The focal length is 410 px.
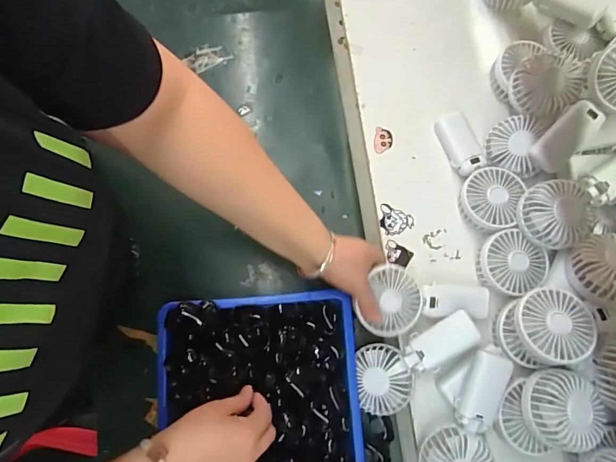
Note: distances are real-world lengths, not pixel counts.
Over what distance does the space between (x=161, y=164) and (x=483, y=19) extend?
558mm

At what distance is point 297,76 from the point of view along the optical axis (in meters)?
0.679

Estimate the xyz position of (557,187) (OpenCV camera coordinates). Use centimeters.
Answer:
(31.6, -5.5, 51.5)

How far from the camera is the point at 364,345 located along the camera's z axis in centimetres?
55.7

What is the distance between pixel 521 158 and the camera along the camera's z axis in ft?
1.870

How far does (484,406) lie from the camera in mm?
488

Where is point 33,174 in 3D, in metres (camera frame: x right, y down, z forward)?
(-0.150, -0.031, 0.222)

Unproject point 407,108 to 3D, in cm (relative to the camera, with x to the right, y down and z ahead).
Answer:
(14.9, -18.4, 61.2)

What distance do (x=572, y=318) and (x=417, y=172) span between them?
0.888 feet

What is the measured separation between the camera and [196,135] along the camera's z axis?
1.175ft

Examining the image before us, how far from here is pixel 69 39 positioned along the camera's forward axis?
229mm

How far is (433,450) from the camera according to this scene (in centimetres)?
48.9

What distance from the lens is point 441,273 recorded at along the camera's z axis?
1.868 ft

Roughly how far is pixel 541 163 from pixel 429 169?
144 millimetres

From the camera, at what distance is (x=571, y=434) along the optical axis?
0.450 m

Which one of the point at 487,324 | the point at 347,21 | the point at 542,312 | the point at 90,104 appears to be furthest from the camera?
the point at 347,21

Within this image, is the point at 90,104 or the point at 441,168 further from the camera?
the point at 441,168

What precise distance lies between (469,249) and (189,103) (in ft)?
1.393

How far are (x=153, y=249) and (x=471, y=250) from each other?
45.7cm

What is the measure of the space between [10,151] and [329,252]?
313 millimetres

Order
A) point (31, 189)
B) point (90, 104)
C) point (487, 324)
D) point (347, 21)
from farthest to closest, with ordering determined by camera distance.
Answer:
1. point (347, 21)
2. point (487, 324)
3. point (90, 104)
4. point (31, 189)

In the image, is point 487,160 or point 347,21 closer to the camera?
point 487,160

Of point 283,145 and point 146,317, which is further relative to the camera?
point 283,145
